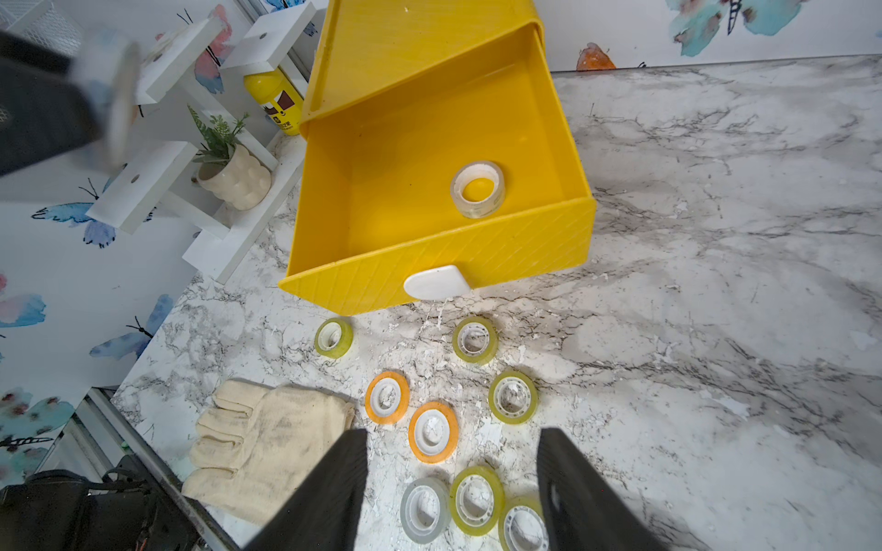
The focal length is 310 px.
Prompt: what's the forward distance to the marble from the fingertips along the tool axis
A rough figure will do.
Response: Something like 0.16 m.

Prompt: From the tips of the fingers, how far is it to the glove? A rough figure will do.
Response: roughly 0.38 m

Prompt: Tell me the distance between the camera and the colourless tape roll near <424, 515>. A rough figure will do.
Response: About 0.30 m from the camera.

Prompt: What's the horizontal offset of the colourless tape roll near <424, 515> from the tool tip in this view? A rough figure will do.
Response: Best guess: 0.02 m left.

Prompt: Figure out whether the marble lies left or right of the hand.
Response: Going by the photo, right.

